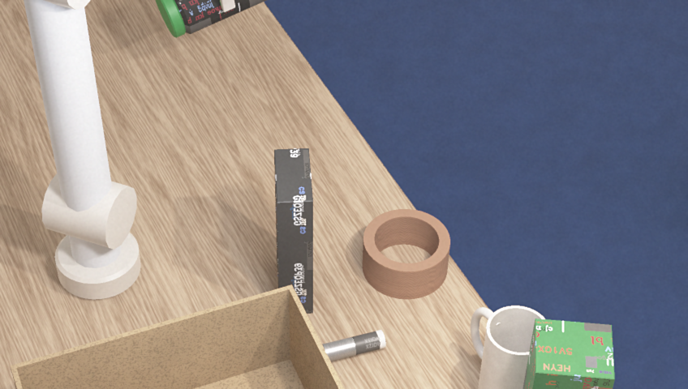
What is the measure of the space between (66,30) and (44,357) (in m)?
0.328

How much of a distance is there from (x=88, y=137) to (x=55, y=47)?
126 millimetres

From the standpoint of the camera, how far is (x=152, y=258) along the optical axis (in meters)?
1.637

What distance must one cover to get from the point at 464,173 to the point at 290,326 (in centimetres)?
137.9

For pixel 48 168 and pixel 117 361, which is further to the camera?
pixel 48 168

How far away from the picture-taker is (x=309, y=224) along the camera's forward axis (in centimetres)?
147.6

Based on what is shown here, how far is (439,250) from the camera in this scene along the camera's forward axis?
1589 mm

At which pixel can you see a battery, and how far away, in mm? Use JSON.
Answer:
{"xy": [354, 345], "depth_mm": 1523}

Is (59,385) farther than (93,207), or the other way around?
(93,207)

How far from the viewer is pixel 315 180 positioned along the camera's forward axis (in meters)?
1.740

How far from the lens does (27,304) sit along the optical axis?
1.583 m

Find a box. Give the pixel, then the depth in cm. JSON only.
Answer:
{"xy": [294, 223], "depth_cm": 147.4}

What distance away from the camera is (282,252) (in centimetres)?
150.4

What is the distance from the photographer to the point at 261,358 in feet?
4.944

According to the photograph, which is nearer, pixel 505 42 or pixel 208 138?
pixel 208 138

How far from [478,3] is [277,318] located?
1.900m

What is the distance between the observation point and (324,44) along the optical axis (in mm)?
3113

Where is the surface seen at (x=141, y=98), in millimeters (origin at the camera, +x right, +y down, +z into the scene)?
(-273, -130, 1849)

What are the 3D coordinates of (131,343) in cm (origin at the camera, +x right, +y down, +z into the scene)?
(-21.9, 15.3, 140.6)
